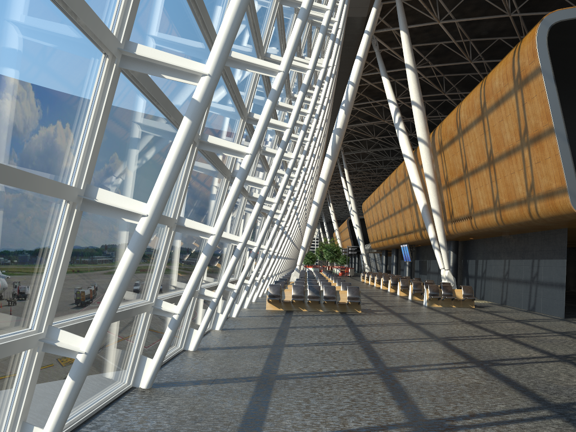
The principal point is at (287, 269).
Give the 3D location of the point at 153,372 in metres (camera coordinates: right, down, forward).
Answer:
(-1.74, 1.34, 6.44)

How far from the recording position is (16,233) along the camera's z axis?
3.18 m

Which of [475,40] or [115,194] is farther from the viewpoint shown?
[475,40]

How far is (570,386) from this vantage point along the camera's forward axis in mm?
7183

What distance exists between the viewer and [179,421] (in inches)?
205

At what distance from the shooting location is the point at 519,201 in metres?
15.8

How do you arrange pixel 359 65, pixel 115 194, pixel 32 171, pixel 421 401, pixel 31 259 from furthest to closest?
pixel 359 65
pixel 421 401
pixel 115 194
pixel 31 259
pixel 32 171

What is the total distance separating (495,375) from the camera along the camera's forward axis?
775cm

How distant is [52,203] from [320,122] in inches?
573

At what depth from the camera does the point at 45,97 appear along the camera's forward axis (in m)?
3.08

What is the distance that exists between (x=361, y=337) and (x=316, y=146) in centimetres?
1066

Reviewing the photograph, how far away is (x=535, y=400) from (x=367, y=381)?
2186mm

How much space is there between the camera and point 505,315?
17.2 meters

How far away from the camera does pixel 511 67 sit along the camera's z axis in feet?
47.5

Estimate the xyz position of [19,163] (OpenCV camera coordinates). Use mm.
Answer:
(-1627, -643, 3011)

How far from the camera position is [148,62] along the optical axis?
3711mm

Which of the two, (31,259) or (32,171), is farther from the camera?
(31,259)

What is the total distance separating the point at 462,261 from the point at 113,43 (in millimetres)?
26536

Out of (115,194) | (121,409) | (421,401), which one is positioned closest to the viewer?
(115,194)

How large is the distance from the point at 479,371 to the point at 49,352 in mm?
6560

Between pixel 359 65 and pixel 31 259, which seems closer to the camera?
pixel 31 259

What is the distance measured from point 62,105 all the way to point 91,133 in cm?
46

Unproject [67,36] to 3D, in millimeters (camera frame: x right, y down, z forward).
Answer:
(-1389, -1466, 3120)
